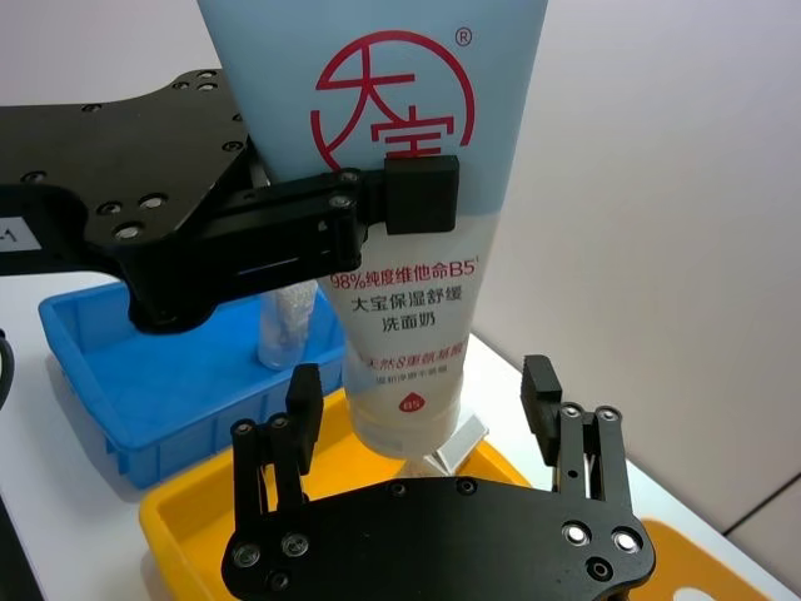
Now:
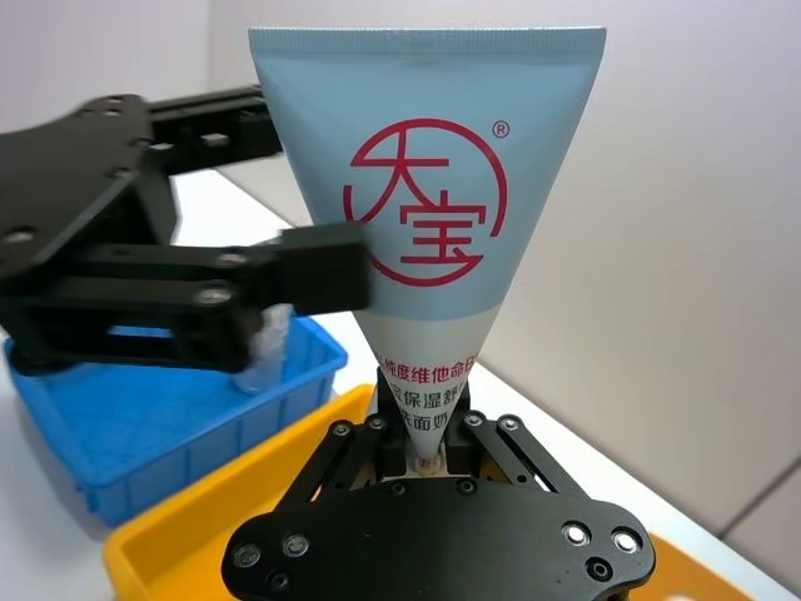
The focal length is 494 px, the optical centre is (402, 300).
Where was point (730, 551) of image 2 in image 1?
[735, 548]
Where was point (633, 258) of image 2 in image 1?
[660, 257]
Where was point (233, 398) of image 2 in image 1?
[257, 373]
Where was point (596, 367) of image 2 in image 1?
[613, 362]
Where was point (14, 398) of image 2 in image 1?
[47, 358]
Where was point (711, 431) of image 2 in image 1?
[725, 431]
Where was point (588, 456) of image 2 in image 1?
hidden
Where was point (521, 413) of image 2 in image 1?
hidden
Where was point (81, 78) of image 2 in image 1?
[115, 47]
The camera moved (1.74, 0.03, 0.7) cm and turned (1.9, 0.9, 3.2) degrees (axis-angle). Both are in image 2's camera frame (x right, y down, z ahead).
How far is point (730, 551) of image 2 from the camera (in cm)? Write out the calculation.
In image 1: (735, 548)
Lens distortion: small
Without the rotation = (735, 548) rotated by (-1.9, -0.9, -3.2) degrees = (743, 547)
Parallax in x = 743 − 730 = 13 px
Pixels from centre = 743 − 402 = 341 px
Depth = (focal length × move right − pixels from centre × move ahead) / parallax = (494 × 1.74 − 341 × 0.7) / 13 = (859.56 − 238.7) / 13 = 620.86 / 13 = 47.8 cm
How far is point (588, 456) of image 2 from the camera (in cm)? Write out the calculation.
In image 1: hidden, so can't triangulate
Depth by eye ≈ 54.1 cm
